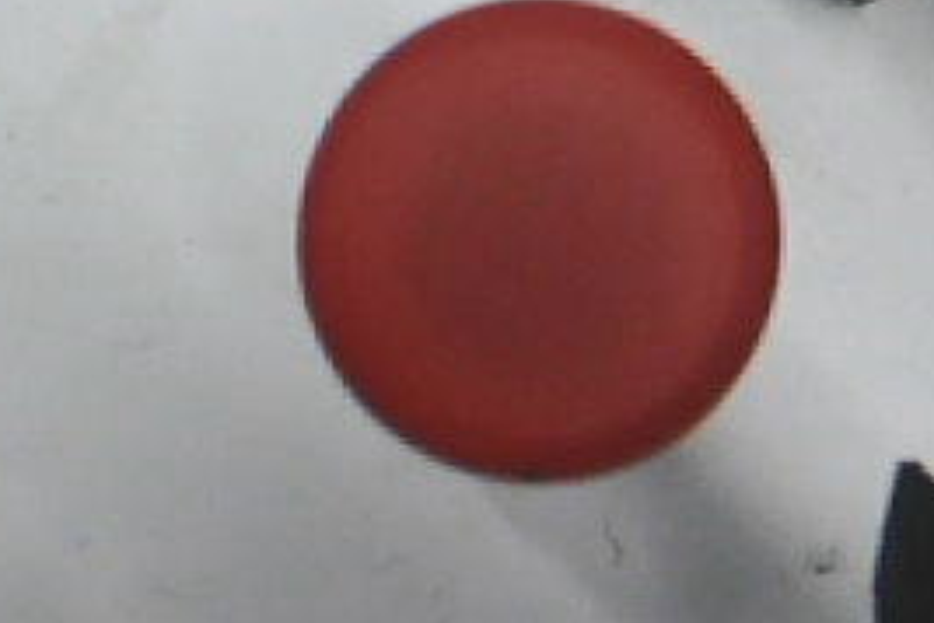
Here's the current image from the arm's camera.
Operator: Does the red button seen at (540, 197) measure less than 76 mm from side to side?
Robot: yes
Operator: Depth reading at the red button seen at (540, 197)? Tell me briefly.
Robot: Maybe 139 mm.
